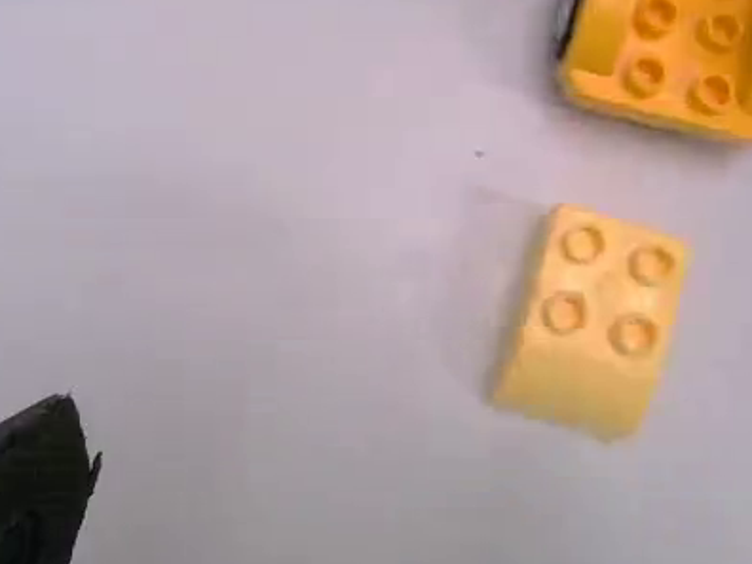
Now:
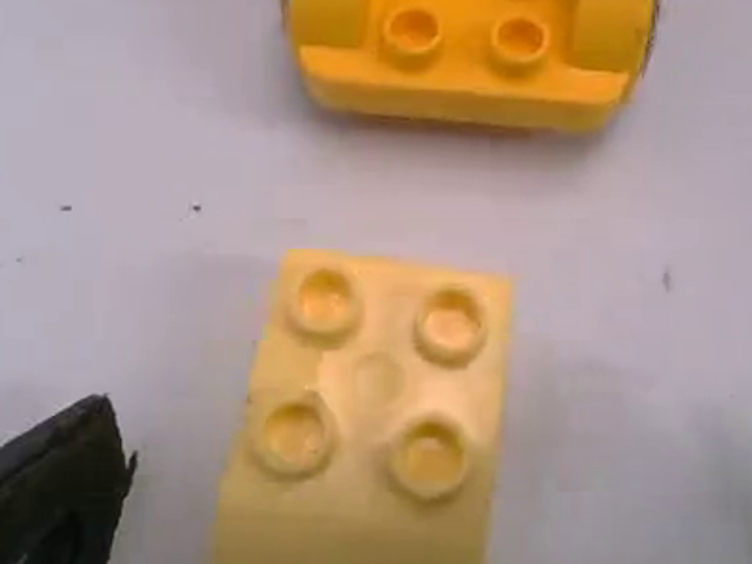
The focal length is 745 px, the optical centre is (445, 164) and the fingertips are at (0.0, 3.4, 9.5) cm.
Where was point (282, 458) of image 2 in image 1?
[556, 321]
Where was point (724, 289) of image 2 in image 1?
out of view
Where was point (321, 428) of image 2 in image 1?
[580, 310]
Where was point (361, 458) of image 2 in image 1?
[599, 328]
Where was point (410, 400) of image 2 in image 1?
[626, 302]
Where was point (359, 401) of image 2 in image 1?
[598, 298]
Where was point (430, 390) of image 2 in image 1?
[637, 298]
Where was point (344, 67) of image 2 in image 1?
[598, 87]
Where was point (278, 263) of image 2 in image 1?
[553, 210]
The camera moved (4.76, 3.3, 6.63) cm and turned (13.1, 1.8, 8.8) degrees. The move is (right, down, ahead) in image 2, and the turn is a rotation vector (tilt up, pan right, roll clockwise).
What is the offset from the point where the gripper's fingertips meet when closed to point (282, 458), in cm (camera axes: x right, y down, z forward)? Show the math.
Same point in image 1: (556, 321)
Lens distortion: small
Corrected for the turn = (556, 321) rotated by (-13.1, -1.8, -8.8) degrees = (578, 490)
Parallax in x = 578 - 282 = 296 px
Pixels from centre = 578 - 445 = 133 px
Depth = (focal length * move right - pixels from centre * move ahead) / parallax = (745 * 4.76 - 133 * 6.63) / 296 = (3546.2 - 881.79) / 296 = 2664.41 / 296 = 9.0 cm
Right of the camera = (x - centre x) * depth / focal length = (282 - 445) * 9.0 / 745 = -2.0 cm
Down from the camera = (y - centre y) * depth / focal length = (458 - 164) * 9.0 / 745 = 3.6 cm
From the fingertips = (right, down, depth) - fingertips = (-2.0, 3.6, 9.0) - (0.0, 3.4, 9.5) = (-2.0, 0.2, -0.5) cm
Is that point where the fingertips would close? maybe
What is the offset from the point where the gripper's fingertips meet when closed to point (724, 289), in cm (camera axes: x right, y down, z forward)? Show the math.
Same point in image 1: out of view, so can't triangulate
Depth ≈ 12.2 cm
Right of the camera = (x - centre x) * depth / focal length = (724 - 445) * 12.2 / 745 = 4.6 cm
Down from the camera = (y - centre y) * depth / focal length = (289 - 164) * 12.2 / 745 = 2.0 cm
From the fingertips = (right, down, depth) - fingertips = (4.6, 2.0, 12.2) - (0.0, 3.4, 9.5) = (4.6, -1.4, 2.7) cm
Is that point where the fingertips would close? no
